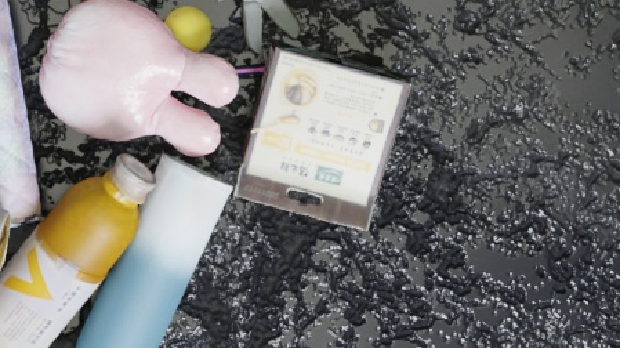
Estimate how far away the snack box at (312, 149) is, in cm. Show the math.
Opposite edges: (338, 62), (299, 214)
Physical size ≈ 12.7 cm
Apparent size = √((338 - 299)² + (214 - 62)²) = 157 px
Focal length ≈ 1270 px
Depth = focal length × physical size / apparent size = 1270 × 12.7 / 157 = 102.7 cm
